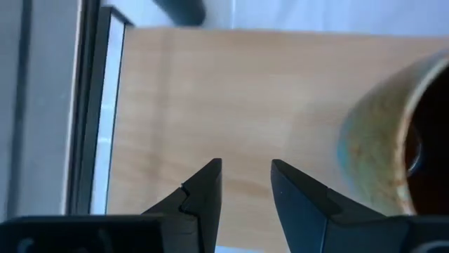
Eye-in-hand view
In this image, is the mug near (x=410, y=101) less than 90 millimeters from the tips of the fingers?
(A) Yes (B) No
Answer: (A)
